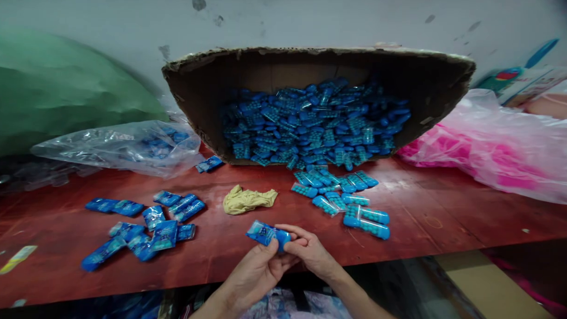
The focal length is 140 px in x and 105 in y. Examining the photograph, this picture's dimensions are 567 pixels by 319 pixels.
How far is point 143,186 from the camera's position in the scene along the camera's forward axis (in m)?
0.421

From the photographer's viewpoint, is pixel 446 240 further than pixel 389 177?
No

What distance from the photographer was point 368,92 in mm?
488

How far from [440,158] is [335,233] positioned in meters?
0.457

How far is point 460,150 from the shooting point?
1.510ft

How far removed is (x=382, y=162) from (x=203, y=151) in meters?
0.667

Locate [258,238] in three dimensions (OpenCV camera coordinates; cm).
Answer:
(-4.3, 18.3, 24.7)

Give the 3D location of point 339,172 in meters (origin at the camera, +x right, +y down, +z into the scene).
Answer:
(0.183, 0.056, 0.477)

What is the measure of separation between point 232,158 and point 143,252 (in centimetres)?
35.0

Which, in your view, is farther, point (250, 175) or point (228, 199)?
point (250, 175)

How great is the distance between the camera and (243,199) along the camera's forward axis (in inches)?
14.38

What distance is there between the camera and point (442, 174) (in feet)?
1.611

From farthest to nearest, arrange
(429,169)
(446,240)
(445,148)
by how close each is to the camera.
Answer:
(429,169) → (445,148) → (446,240)

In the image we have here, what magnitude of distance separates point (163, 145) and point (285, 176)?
44.8 centimetres

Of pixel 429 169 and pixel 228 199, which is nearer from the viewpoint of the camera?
pixel 228 199

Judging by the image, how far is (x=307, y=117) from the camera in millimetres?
490

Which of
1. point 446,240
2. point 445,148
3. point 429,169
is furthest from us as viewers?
point 429,169

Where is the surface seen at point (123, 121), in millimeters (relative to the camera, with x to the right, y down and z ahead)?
(-548, -173, 480)

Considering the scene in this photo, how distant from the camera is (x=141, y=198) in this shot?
395mm

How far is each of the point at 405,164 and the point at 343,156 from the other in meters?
0.240

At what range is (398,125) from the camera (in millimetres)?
441

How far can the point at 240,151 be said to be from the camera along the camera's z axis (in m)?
0.496

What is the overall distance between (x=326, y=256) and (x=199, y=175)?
0.440 m
